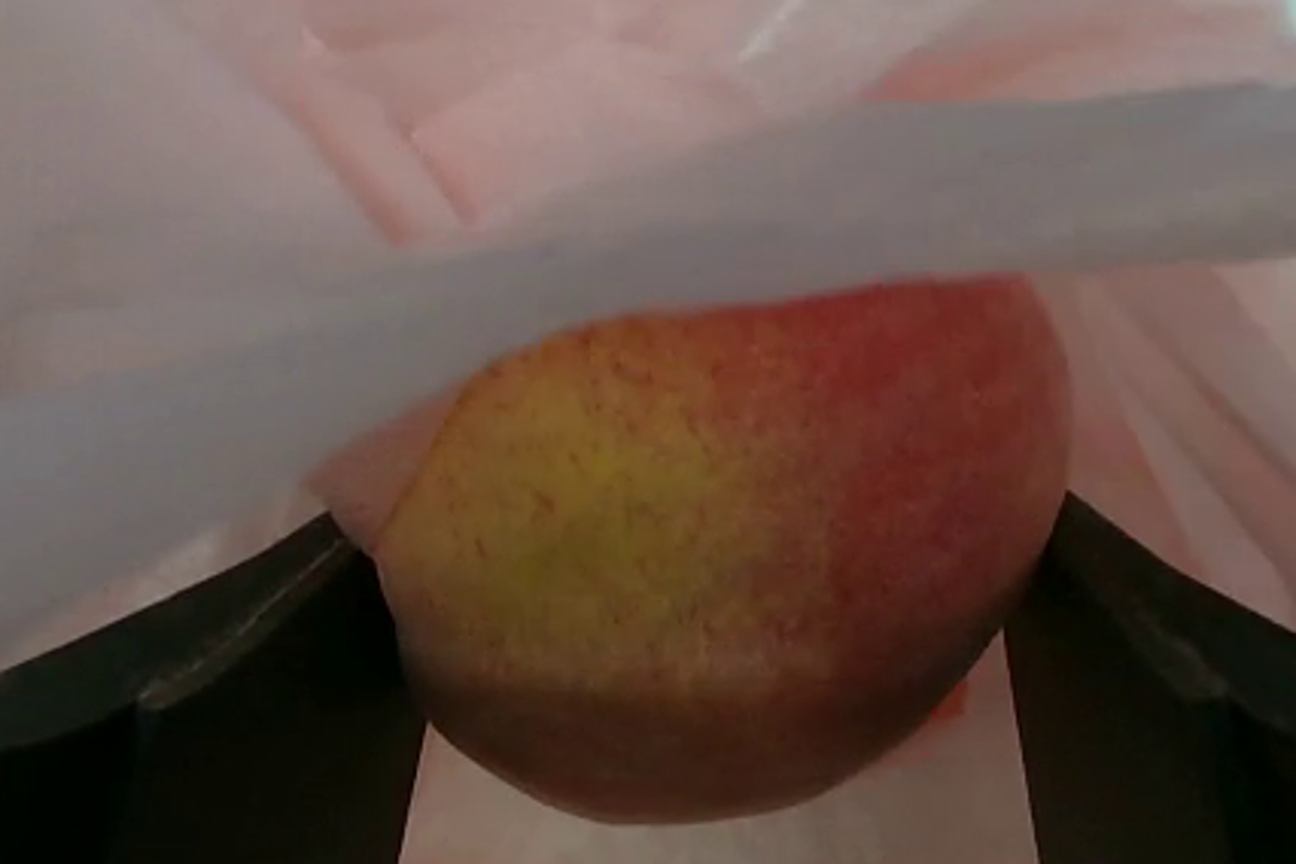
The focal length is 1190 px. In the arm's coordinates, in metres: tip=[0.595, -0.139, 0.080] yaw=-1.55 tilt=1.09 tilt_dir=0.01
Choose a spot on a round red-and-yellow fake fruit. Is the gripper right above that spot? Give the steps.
Round red-and-yellow fake fruit: at (725, 527)
Going straight down, the gripper lands at: (728, 497)
Offset right in the picture ≈ 0.001 m
Offset up in the picture ≈ -0.008 m
Picture right, in the arm's axes = (cos(yaw), sin(yaw)) = (cos(-1.55), sin(-1.55)) = (0.021, -1.000)
Picture up, in the arm's axes = (-sin(yaw), cos(yaw)) = (1.000, 0.021)
Move = offset right × picture right + offset up × picture up = 0.001 × (0.021, -1.000) + (-0.008) × (1.000, 0.021) = (-0.008, -0.001) m
Goal = tip + move = (0.595, -0.139) + (-0.008, -0.001) = (0.587, -0.140) m
Distance to move = √((-0.008)² + (-0.001)²) = 0.008 m
Lined up (within 0.02 m)? 0.008 < 0.02, so yes
